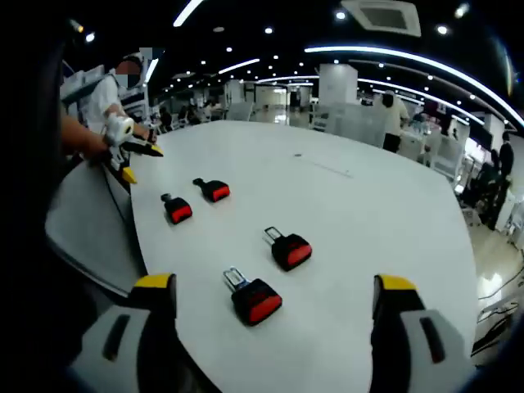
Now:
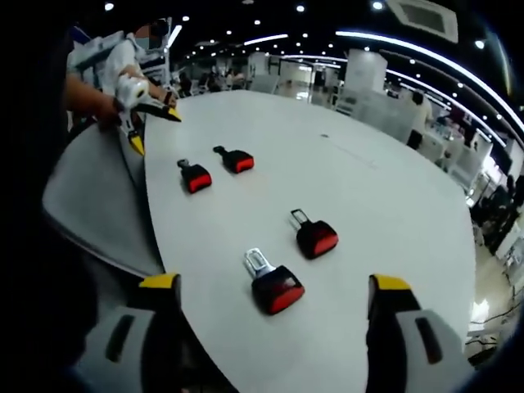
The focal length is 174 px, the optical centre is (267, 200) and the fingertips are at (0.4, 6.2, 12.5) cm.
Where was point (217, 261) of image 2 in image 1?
[200, 282]
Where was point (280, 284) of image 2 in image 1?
[257, 296]
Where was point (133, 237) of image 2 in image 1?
[124, 265]
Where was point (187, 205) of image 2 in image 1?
[172, 235]
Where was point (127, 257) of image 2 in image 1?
[120, 282]
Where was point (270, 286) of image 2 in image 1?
[248, 298]
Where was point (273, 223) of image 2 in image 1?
[249, 242]
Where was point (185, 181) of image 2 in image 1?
[168, 213]
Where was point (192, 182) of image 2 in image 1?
[175, 214]
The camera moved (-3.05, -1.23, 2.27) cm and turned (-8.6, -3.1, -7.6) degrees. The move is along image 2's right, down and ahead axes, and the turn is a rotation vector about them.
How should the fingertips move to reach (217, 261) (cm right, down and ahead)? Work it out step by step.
Match in image 1: (200, 282)
Lens distortion: too large to triangulate
Estimated depth ~ 22.0 cm
Right of the camera ~ -6.8 cm
Down from the camera ~ 8.3 cm
Offset = (right, down, depth) - fingertips = (-6.8, 8.3, 22.0) - (0.4, 6.2, 12.5) = (-7.2, 2.1, 9.5) cm
Between the fingers? no
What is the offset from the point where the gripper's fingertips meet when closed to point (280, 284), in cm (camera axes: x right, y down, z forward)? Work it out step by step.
Match in image 1: (257, 296)
Lens distortion: too large to triangulate
Estimated depth ~ 17.0 cm
Right of the camera ~ 1.4 cm
Down from the camera ~ 9.0 cm
Offset = (right, down, depth) - fingertips = (1.4, 9.0, 17.0) - (0.4, 6.2, 12.5) = (1.0, 2.8, 4.5) cm
Between the fingers? no
